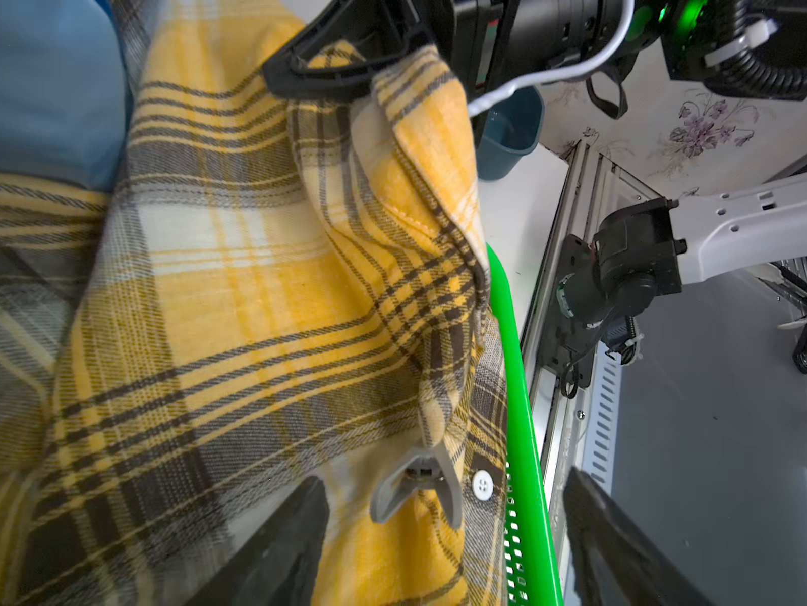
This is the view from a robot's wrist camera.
To bring the tool in line with the white button @ 482,484, nudge it right.
By my estimate, the white button @ 482,484 is 0.173 m from the camera.
